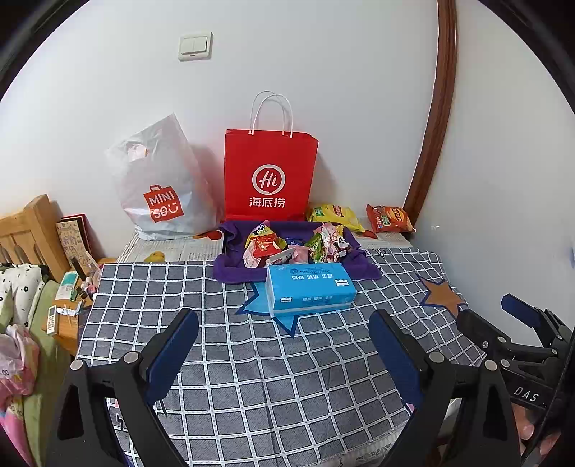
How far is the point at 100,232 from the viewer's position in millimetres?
631

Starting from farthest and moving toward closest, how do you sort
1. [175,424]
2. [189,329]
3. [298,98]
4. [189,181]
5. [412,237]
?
[412,237]
[298,98]
[189,181]
[175,424]
[189,329]

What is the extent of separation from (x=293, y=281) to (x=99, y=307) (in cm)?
40.0

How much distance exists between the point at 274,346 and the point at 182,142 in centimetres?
47.0

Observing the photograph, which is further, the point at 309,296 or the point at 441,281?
the point at 441,281

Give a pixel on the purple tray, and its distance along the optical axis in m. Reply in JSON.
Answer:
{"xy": [230, 268], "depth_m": 0.427}

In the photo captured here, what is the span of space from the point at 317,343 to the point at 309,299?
7.8cm

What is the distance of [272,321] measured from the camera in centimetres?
37.9

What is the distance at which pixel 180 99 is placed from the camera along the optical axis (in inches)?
17.63

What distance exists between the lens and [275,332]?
1.183 feet

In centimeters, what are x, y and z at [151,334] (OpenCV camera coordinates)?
(-23.0, 14.9, 31.2)

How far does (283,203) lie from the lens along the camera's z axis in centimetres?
59.4

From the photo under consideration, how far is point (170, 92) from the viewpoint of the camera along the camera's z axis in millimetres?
426

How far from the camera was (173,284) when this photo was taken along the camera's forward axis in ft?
1.361

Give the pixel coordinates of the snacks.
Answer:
(298, 250)

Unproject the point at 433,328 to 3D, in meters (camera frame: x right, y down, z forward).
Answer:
(0.320, 0.170, 0.372)

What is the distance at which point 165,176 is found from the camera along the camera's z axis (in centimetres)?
43.5

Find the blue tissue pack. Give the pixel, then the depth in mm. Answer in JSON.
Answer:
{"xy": [308, 289], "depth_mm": 378}

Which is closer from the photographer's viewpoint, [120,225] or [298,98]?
[298,98]

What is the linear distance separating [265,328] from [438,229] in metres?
0.704
